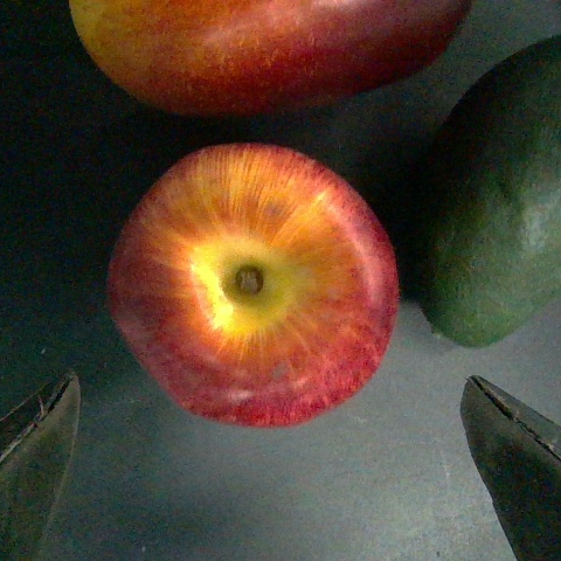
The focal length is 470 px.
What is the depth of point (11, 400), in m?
0.176
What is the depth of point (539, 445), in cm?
7.8
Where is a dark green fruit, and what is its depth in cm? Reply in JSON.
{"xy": [518, 199], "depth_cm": 12.0}
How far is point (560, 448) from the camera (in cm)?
7.6
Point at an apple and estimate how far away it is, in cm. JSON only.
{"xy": [254, 282], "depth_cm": 10.9}
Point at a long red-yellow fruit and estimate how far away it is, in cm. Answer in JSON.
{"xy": [267, 48], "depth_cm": 10.9}
